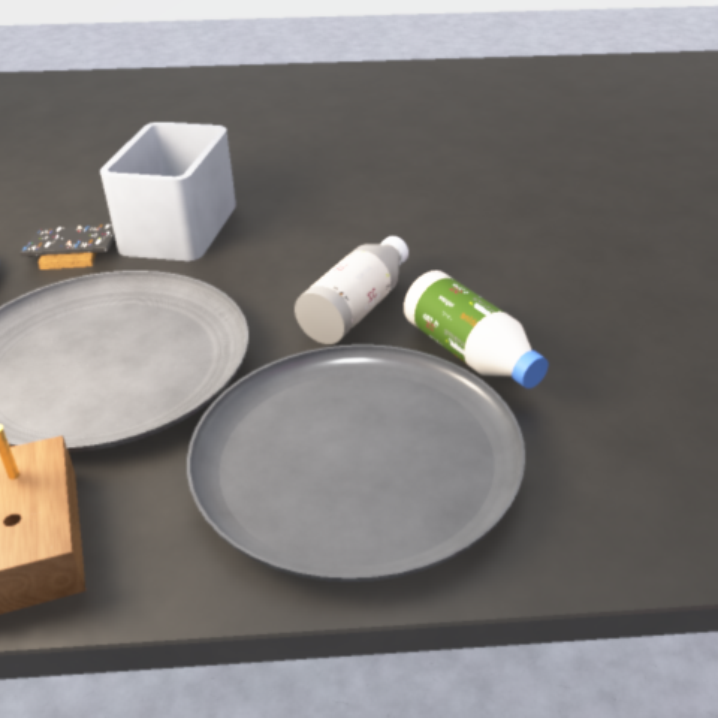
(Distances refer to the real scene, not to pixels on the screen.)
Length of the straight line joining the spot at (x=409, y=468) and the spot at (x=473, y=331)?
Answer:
5.7in
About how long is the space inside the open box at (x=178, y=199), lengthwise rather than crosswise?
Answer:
5.3in
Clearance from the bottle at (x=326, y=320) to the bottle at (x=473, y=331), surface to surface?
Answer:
1.3in
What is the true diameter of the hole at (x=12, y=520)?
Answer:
0.5in
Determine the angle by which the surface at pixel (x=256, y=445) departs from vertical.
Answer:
90 degrees
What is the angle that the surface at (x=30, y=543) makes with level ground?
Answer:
0 degrees
